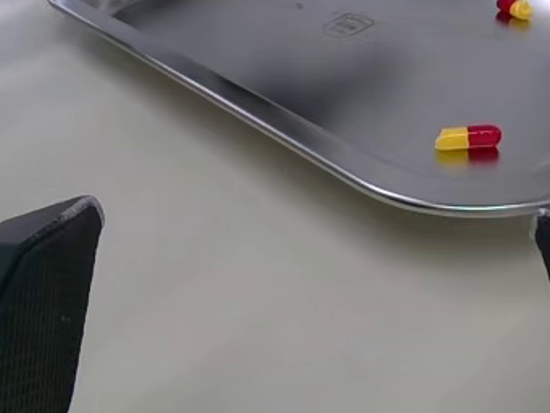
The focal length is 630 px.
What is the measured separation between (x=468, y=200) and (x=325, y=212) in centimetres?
5.0

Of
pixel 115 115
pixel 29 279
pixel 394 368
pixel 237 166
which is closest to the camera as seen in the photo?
pixel 29 279

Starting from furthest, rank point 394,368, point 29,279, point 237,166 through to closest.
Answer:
1. point 237,166
2. point 394,368
3. point 29,279

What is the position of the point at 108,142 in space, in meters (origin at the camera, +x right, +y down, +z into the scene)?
(-0.067, -0.026, 0.251)

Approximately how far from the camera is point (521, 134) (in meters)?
0.216

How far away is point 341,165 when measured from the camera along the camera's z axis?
0.182 meters

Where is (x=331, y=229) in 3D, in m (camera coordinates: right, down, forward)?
(0.017, 0.007, 0.193)

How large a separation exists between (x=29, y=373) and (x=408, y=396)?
0.097 metres

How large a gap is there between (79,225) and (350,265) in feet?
0.338

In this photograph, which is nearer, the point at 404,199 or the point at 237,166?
the point at 404,199

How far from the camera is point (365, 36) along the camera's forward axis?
293 mm

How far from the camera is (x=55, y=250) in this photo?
0.081m

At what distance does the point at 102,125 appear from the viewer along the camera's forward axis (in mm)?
264

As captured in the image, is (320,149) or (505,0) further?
(505,0)

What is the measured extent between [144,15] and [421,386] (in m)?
0.275

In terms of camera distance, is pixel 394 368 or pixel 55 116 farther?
pixel 55 116

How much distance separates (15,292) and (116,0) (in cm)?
32.5

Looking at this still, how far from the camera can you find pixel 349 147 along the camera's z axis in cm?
19.0

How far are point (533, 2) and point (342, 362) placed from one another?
0.220 meters

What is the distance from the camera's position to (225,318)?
17.2cm

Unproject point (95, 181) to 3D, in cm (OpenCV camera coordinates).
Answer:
(-6.7, -0.9, 23.1)

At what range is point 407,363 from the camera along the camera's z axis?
0.499 ft

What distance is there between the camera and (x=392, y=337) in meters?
0.159
